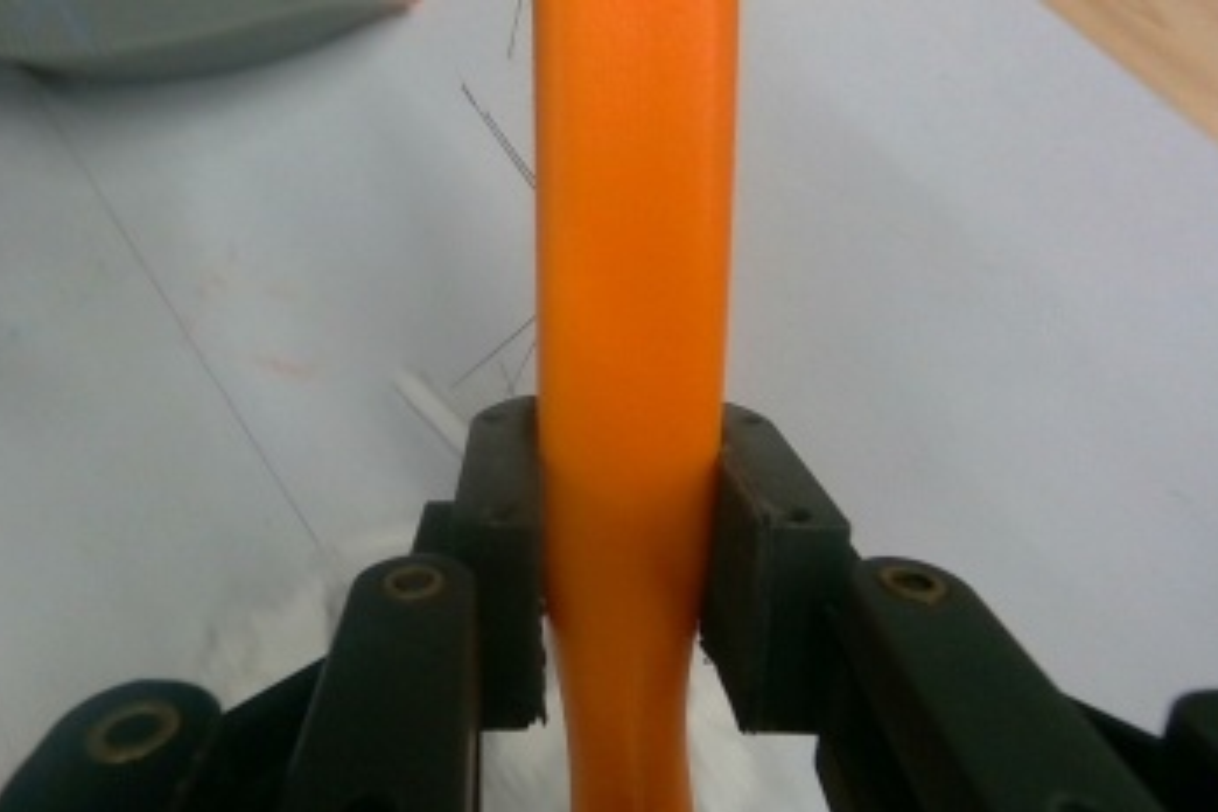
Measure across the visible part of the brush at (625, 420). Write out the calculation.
Physical span ~ 2.1 cm
Endpoints: (537, 420), (719, 420)
Span in the image = 719 - 537 = 182 px
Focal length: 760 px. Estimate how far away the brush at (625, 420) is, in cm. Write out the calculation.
Distance = focal length * physical span / span in the image = 760 * 2.1 / 182 = 8.8 cm
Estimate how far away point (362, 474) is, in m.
0.214
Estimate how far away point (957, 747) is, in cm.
5.1
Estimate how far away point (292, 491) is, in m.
0.213
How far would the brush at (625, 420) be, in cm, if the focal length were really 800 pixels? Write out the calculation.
Distance = focal length * physical span / span in the image = 800 * 2.1 / 182 = 9.2 cm
